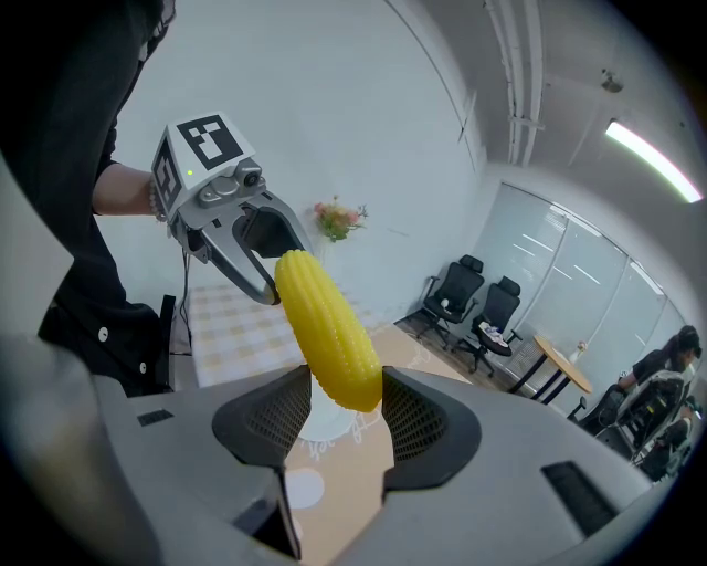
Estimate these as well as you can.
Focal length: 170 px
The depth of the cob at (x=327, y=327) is 10.2 cm.
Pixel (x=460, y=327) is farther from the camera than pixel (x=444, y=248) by 29.5 cm.
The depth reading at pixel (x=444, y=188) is 112.7 cm.
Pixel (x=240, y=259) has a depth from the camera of 12.5 cm.
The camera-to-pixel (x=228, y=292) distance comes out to 46.7 cm.
